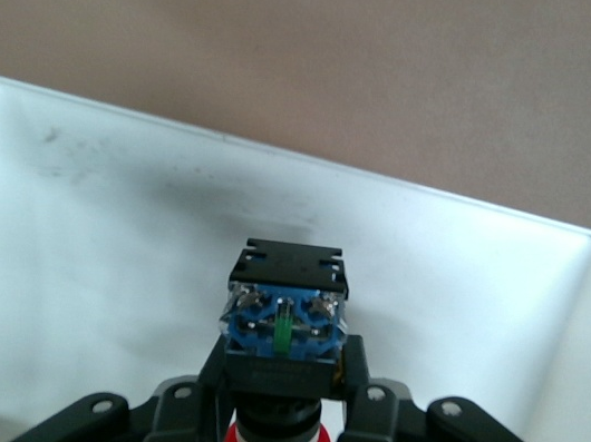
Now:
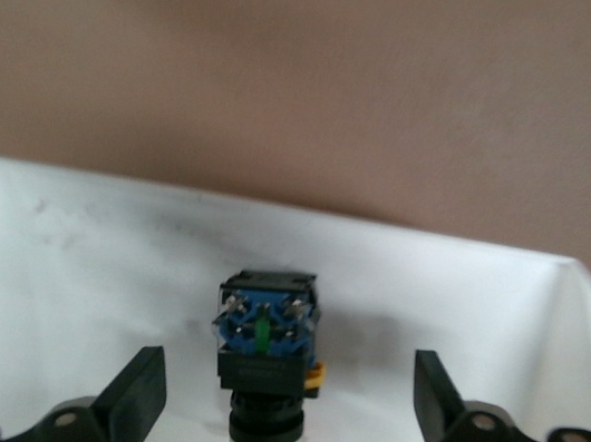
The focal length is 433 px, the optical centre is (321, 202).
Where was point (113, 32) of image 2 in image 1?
out of view
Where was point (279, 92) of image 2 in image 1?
[302, 48]
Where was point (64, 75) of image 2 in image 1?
[77, 9]
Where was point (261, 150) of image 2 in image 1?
[278, 107]
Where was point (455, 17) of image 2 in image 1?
out of view
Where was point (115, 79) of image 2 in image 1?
[131, 18]
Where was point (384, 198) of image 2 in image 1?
[399, 167]
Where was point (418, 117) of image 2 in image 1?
[443, 86]
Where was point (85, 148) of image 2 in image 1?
[94, 89]
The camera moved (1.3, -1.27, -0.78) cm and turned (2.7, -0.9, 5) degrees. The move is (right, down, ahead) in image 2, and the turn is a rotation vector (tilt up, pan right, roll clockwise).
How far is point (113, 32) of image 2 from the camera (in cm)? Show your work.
Same point in image 1: out of view, so can't triangulate
Depth by eye ≈ 31.7 cm
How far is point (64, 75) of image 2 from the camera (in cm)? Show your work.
Same point in image 1: (77, 9)
Lens distortion: small
Corrected for the turn = (77, 9) rotated by (-2.7, 0.9, -5) degrees = (76, 55)
Disparity in y = 55 - 75 = -20 px
Pixels from centre = 55 - 202 = -147 px
Depth = (focal length · move down - pixels from centre · move ahead) / disparity = (433 · (-1.27) - (-147) · (-0.78)) / (-20) = (-549.91 - 114.66) / (-20) = -664.57 / (-20) = 33.2 cm
